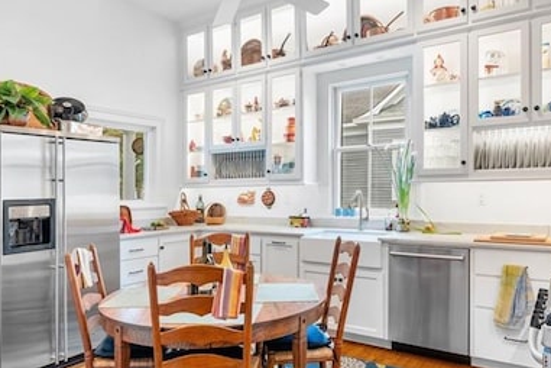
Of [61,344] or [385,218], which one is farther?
[385,218]

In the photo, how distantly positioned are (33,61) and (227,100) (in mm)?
1937

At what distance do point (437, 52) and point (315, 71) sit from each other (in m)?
1.21

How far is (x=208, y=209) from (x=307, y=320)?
10.4 ft

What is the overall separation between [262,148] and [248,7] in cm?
150

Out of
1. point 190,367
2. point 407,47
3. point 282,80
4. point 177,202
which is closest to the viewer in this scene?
point 190,367

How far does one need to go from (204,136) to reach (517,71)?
10.5ft

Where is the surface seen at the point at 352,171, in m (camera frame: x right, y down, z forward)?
(0.79, -0.12, 4.55)

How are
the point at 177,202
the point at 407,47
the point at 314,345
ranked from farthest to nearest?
the point at 177,202
the point at 407,47
the point at 314,345

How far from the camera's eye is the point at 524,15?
326cm

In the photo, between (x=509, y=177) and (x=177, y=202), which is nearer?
(x=509, y=177)

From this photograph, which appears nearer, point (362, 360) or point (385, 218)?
point (362, 360)

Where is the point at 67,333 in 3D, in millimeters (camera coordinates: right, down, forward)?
(-1587, 1141, 3309)

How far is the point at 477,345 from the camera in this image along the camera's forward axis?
3191 millimetres

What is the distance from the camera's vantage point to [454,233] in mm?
3698

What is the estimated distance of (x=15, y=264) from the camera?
3.06 metres

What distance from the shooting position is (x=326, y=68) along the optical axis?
14.3 ft

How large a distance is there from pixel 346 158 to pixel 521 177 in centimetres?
172

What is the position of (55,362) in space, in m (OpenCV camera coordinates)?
(-1.64, 1.33, 3.24)

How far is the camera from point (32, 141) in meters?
3.17

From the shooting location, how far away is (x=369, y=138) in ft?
14.6

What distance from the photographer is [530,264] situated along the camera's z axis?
2993 mm

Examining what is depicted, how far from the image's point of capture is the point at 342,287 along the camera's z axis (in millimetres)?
2494
